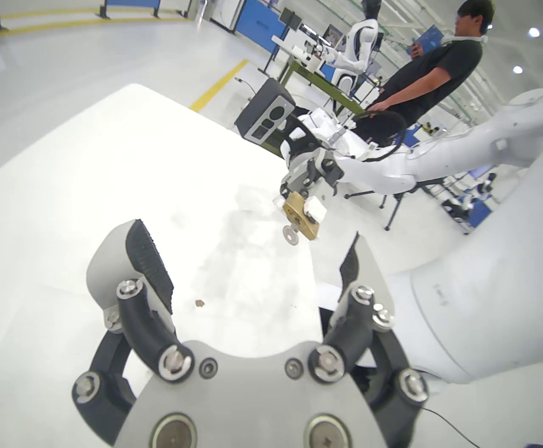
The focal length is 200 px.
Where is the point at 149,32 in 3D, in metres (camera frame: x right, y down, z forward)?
(-1.529, -2.765, 2.657)

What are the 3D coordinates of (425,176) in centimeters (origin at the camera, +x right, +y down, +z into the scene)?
(41.1, -12.2, 47.4)

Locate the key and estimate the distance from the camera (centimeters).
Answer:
[290, 233], 18.8 centimeters

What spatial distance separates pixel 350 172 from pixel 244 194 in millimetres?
247

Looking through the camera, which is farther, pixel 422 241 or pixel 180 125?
pixel 422 241

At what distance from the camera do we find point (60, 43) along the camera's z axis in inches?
63.23

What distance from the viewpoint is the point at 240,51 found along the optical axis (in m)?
4.225

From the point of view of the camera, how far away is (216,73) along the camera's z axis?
2872 millimetres

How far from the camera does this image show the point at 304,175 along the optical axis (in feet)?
0.805

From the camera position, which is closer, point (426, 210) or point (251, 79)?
point (251, 79)

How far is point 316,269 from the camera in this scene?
146.8 cm

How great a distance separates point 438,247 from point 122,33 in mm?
5454

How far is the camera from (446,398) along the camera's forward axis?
1517 millimetres

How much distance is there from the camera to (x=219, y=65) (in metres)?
3.108

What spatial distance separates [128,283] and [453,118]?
622.4cm

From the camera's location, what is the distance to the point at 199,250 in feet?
1.183

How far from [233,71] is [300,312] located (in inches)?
159.41

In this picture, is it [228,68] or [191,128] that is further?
[228,68]
